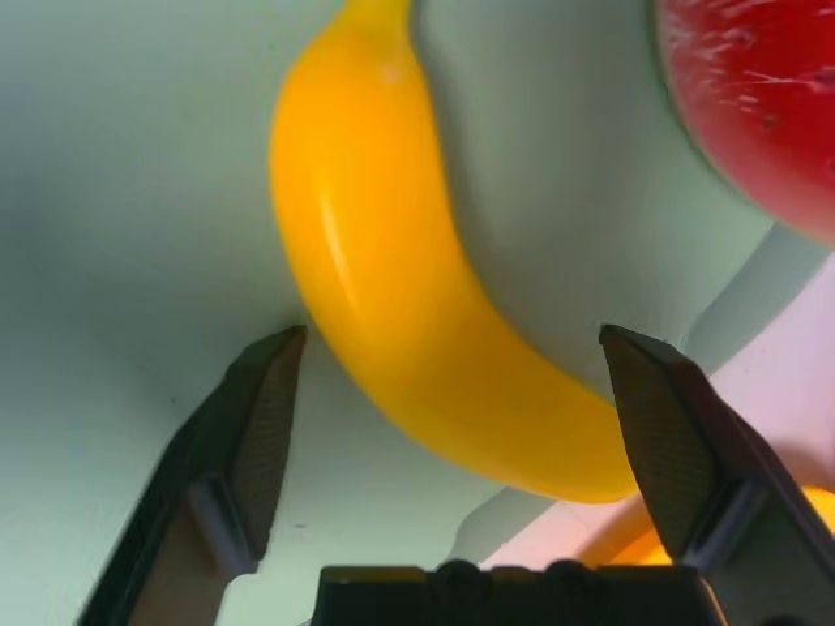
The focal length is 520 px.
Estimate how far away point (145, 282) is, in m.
0.113
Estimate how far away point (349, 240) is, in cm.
11.3
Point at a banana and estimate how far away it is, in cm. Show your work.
Pixel: (401, 309)
Edge pixels: (305, 49), (526, 489)
Span in pixels = √((526 - 305)² + (489 - 49)²) = 492 px
Actual span ≈ 12.0 cm
Depth = focal length · actual span / span in pixels = 520 · 12.0 / 492 = 12.7 cm
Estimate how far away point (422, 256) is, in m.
0.121
